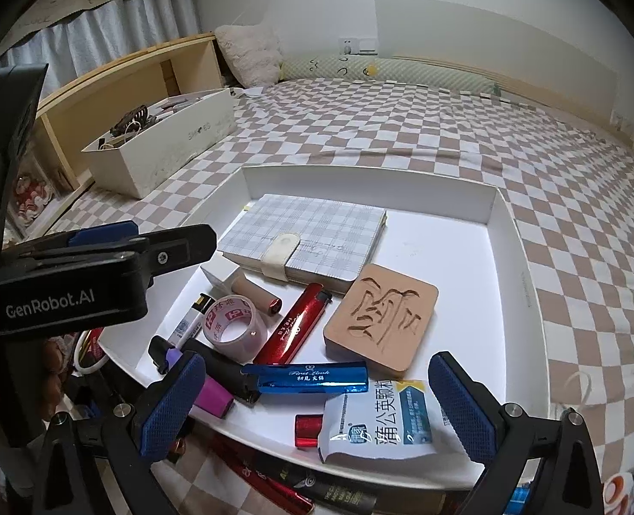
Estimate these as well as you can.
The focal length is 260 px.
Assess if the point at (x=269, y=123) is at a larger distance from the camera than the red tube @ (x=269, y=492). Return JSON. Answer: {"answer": true}
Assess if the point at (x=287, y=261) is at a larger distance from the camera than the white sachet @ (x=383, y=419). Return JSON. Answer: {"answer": true}
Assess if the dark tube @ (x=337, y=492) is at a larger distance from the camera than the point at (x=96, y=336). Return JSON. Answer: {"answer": false}
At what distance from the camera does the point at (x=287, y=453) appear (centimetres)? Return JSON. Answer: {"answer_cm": 11.1}
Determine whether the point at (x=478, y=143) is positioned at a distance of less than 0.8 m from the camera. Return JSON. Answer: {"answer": true}
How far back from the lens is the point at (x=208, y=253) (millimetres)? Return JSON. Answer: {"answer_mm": 125}
